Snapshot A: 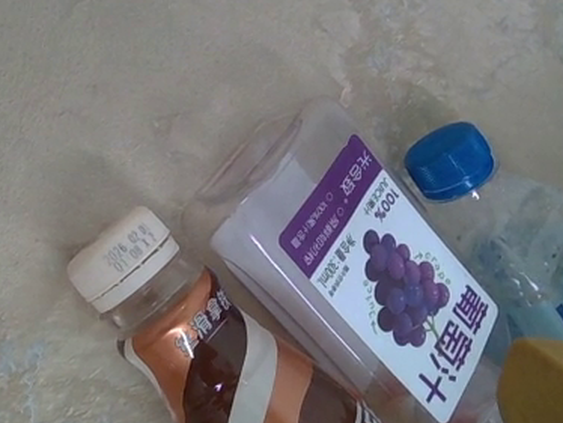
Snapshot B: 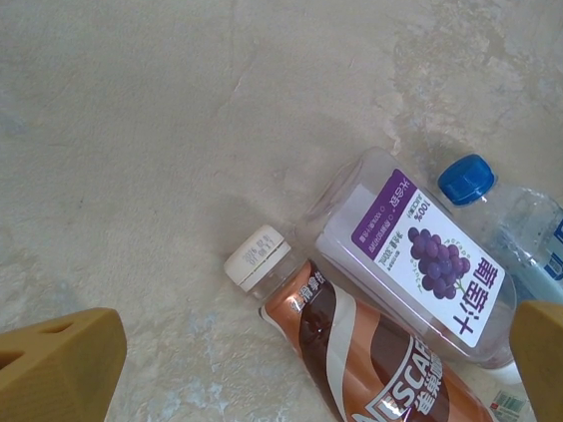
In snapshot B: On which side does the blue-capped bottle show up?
right
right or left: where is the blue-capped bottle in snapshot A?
right
